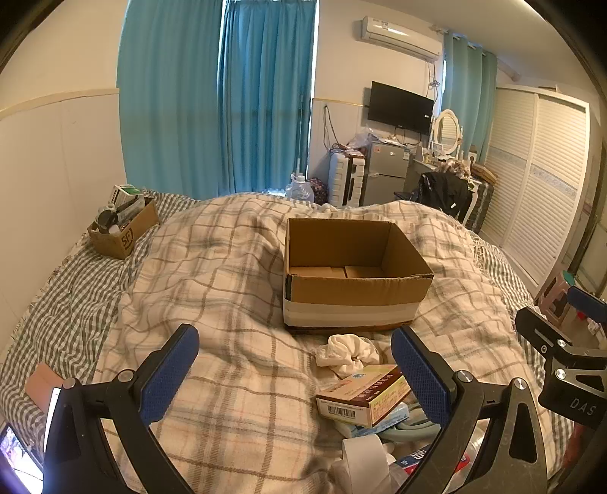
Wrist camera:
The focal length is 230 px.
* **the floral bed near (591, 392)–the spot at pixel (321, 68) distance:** Not in the image
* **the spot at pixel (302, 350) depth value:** 295 mm
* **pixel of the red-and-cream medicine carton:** (364, 393)
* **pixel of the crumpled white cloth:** (349, 355)
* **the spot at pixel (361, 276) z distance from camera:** 470 mm
